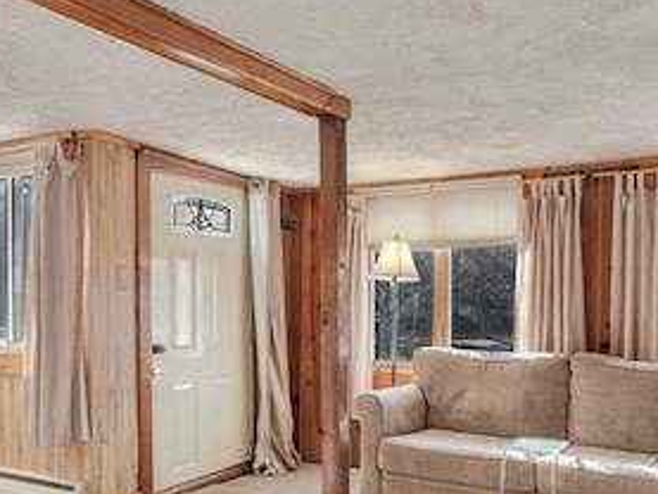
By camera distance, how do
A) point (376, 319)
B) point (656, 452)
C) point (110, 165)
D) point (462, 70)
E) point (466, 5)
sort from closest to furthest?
point (466, 5) → point (462, 70) → point (656, 452) → point (110, 165) → point (376, 319)

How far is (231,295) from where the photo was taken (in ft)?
17.2

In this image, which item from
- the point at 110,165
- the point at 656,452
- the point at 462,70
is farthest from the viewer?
the point at 110,165

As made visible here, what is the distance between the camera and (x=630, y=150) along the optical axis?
4.18m

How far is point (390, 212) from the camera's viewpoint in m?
5.35

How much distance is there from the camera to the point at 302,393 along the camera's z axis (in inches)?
223

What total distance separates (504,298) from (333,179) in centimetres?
211

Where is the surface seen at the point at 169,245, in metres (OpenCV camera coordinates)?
(-1.02, 0.01, 4.79)

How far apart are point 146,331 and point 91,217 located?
30.0 inches

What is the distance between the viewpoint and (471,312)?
16.6 ft

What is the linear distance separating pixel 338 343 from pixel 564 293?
1.83 m

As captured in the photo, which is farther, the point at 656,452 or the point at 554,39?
the point at 656,452

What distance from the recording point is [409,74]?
2.97m

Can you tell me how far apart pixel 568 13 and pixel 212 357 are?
353 cm

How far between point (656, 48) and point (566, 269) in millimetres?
2105

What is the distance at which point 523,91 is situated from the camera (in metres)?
3.12

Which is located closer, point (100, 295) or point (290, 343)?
point (100, 295)

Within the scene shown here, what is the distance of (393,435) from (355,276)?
153 cm

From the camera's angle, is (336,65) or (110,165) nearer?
(336,65)

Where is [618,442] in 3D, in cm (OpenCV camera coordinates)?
(160, 108, 372)

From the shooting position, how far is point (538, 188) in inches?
184

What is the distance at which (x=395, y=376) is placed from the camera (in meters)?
4.94

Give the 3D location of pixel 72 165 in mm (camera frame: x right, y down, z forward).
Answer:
(-1413, -440, 4198)
